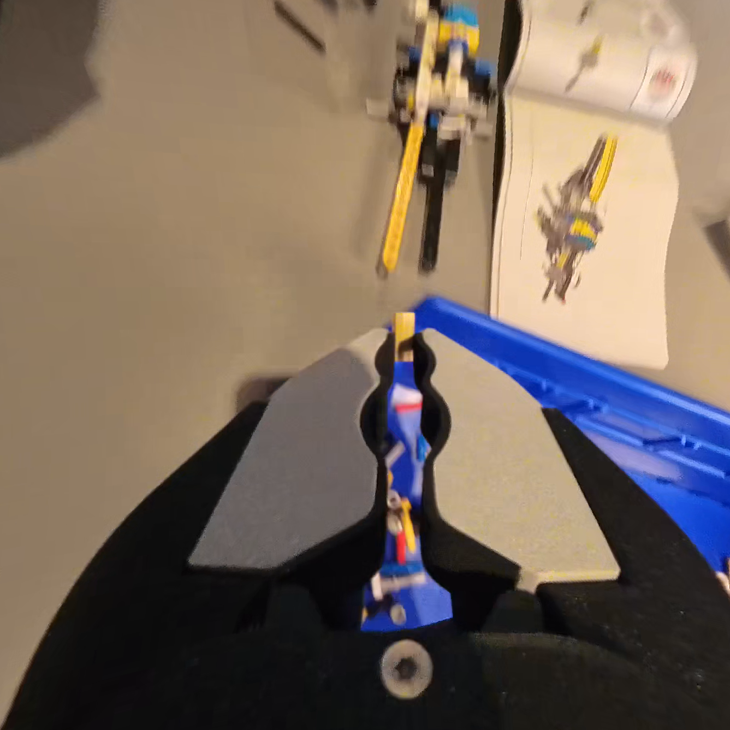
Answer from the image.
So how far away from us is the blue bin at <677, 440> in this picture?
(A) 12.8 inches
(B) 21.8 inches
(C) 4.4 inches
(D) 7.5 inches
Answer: (D) 7.5 inches
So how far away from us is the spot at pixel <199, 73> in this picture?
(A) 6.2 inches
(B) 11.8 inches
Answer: (B) 11.8 inches
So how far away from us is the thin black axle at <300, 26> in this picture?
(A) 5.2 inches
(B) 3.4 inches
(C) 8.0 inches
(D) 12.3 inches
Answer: (D) 12.3 inches
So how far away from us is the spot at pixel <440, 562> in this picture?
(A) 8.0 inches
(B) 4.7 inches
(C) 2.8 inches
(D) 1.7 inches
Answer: (C) 2.8 inches
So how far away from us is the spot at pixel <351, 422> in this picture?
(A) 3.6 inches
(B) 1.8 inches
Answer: (A) 3.6 inches
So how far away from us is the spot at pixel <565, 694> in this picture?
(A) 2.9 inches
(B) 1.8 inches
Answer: (B) 1.8 inches
